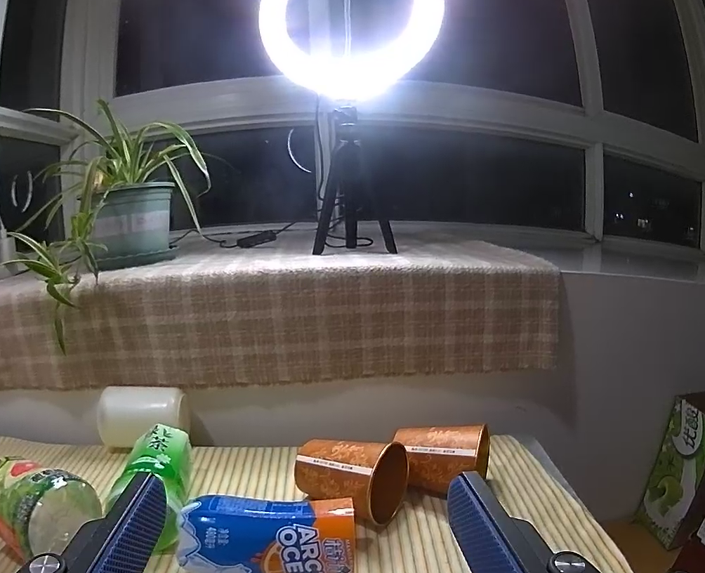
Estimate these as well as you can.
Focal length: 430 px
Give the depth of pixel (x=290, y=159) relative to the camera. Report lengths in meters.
Looks like 1.163 meters.
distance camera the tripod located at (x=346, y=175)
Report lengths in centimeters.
Approximately 53.7 centimeters.
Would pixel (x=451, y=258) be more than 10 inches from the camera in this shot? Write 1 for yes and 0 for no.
1
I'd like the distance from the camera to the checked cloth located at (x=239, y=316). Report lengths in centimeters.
Roughly 44.4 centimeters from the viewpoint.
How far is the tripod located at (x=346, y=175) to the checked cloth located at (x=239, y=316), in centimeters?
It comes to 22.5 centimeters.
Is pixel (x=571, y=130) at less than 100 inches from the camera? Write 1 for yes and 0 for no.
1
